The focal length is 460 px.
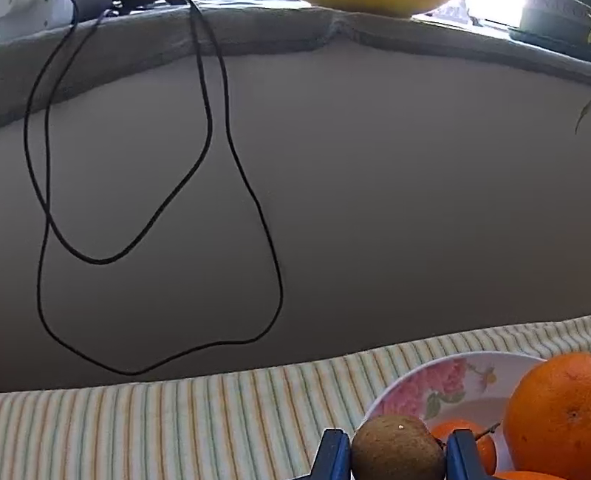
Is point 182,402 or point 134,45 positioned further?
point 134,45

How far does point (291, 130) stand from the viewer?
0.388m

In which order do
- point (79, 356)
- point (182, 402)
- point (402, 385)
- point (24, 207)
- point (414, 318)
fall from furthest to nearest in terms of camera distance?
point (414, 318) → point (79, 356) → point (24, 207) → point (182, 402) → point (402, 385)

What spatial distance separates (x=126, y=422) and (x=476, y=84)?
0.394m

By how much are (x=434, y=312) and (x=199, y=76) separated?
0.383 m

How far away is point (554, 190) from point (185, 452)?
0.472m

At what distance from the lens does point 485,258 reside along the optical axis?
502mm

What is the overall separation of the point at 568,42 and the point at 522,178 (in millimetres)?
180

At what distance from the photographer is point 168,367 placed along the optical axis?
48.2cm

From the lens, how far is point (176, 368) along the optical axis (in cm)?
48.5

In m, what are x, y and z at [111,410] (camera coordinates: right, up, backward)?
(-0.110, -0.090, -0.234)

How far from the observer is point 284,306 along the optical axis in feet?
1.586

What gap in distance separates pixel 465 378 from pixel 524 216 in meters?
0.324

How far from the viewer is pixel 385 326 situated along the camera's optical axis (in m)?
0.529

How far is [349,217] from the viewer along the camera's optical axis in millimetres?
444

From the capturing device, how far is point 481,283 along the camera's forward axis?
0.520m

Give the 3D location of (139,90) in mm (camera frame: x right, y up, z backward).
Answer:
(-130, 123, -341)

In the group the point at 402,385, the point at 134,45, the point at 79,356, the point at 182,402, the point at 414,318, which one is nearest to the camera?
the point at 402,385

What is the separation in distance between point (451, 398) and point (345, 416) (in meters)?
0.059

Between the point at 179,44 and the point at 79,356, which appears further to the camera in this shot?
the point at 79,356

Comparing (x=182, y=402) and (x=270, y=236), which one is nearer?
(x=182, y=402)

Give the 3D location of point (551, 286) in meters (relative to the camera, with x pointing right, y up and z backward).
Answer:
(0.347, -0.054, -0.549)

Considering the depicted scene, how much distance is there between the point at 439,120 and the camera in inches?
15.96
